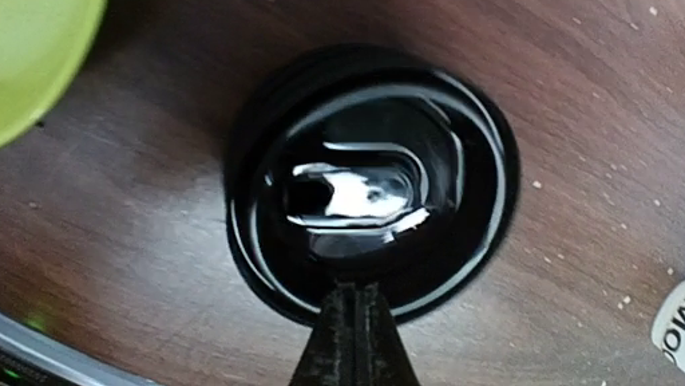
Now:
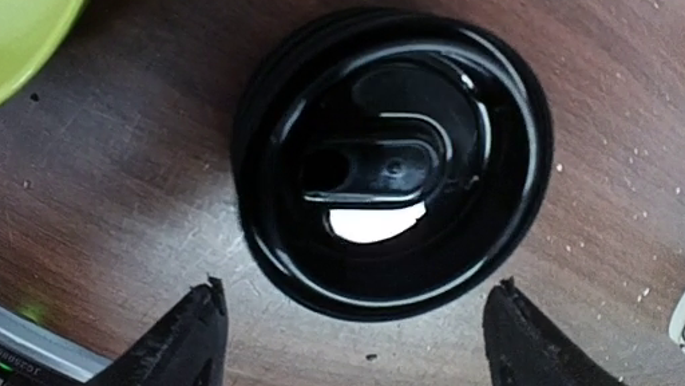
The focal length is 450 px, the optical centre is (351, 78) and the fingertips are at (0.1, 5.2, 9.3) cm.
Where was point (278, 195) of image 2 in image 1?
[266, 217]
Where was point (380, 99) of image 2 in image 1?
[361, 132]
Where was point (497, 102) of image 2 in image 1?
[469, 137]
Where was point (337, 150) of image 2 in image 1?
[319, 180]
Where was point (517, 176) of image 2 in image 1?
[486, 204]
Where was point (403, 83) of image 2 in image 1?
[382, 118]
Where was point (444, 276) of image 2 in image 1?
[423, 290]
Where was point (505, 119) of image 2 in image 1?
[474, 150]
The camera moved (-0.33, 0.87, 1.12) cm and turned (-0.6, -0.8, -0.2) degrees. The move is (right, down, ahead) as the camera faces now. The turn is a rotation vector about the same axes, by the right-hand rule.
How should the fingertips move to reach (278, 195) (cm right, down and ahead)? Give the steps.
In image 1: (266, 217)
Lens distortion: too large to triangulate
Estimated depth ~ 10.9 cm
Right of the camera = (x - centre x) * depth / focal length = (278 - 351) * 10.9 / 450 = -1.8 cm
Down from the camera = (y - centre y) * depth / focal length = (195 - 78) * 10.9 / 450 = 2.8 cm
Offset = (right, down, depth) - fingertips = (-1.8, 2.8, 10.9) - (0.1, 5.2, 9.3) = (-1.9, -2.4, 1.6) cm
Between the fingers? no
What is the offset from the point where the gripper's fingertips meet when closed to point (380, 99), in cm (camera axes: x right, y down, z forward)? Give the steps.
In image 1: (361, 132)
Lens distortion: small
Corrected for the turn = (361, 132) rotated by (0.6, 0.8, 0.2) degrees = (367, 127)
Shift in y = 127 - 99 = 28 px
Pixels from centre = 127 - 78 = 49 px
Depth = (focal length * move down - pixels from centre * move ahead) / shift = (450 * 0.87 - 49 * 1.12) / 28 = (391.5 - 54.88) / 28 = 336.62 / 28 = 12.0 cm
Right of the camera = (x - centre x) * depth / focal length = (380 - 351) * 12.0 / 450 = 0.8 cm
Down from the camera = (y - centre y) * depth / focal length = (99 - 78) * 12.0 / 450 = 0.6 cm
Offset = (right, down, depth) - fingertips = (0.8, 0.6, 12.0) - (0.1, 5.2, 9.3) = (0.7, -4.6, 2.7) cm
Between the fingers? no
